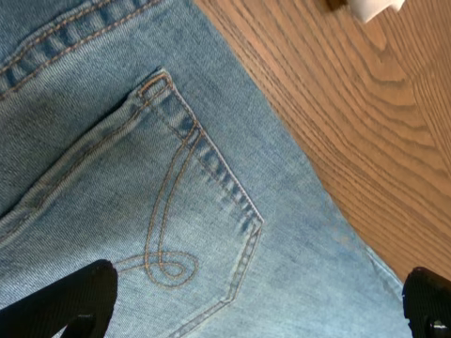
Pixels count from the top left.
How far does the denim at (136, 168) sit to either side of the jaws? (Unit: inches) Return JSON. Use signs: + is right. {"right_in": -2.5}
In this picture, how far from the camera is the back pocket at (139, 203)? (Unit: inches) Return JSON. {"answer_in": 6.4}
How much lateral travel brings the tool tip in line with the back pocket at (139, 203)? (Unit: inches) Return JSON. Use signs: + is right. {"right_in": -2.5}
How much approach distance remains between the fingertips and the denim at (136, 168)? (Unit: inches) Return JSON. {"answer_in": 2.7}
